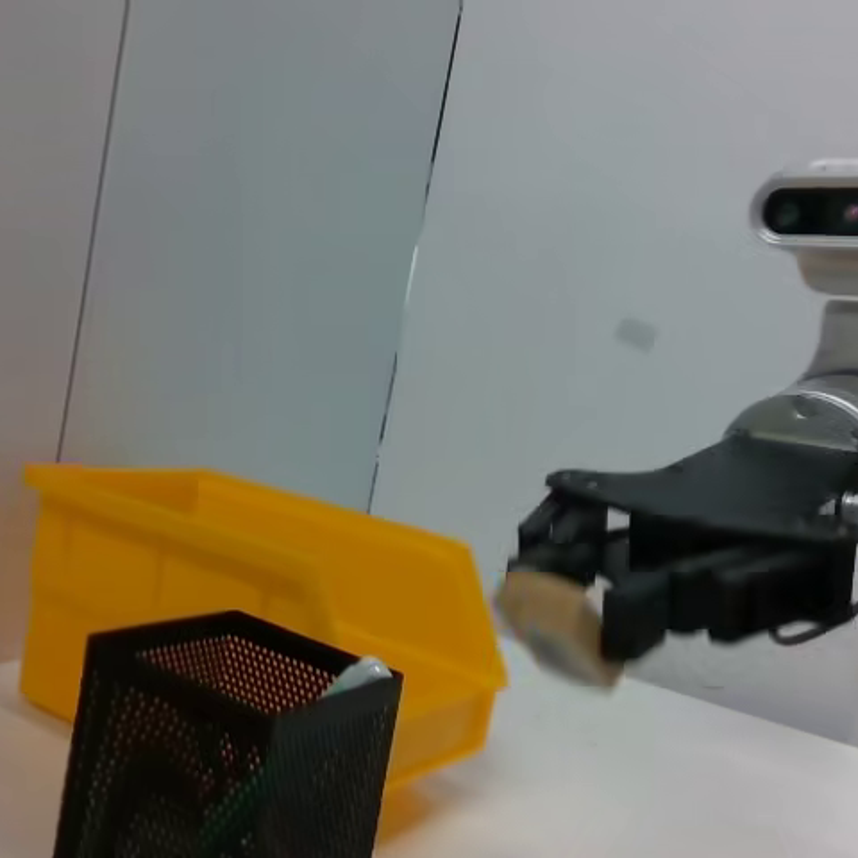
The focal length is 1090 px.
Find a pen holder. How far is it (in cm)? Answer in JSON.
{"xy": [213, 751], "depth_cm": 30.2}
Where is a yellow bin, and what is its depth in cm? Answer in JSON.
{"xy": [138, 546], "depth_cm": 50.7}
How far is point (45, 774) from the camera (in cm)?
48.9
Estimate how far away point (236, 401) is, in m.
0.766
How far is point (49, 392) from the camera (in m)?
0.606
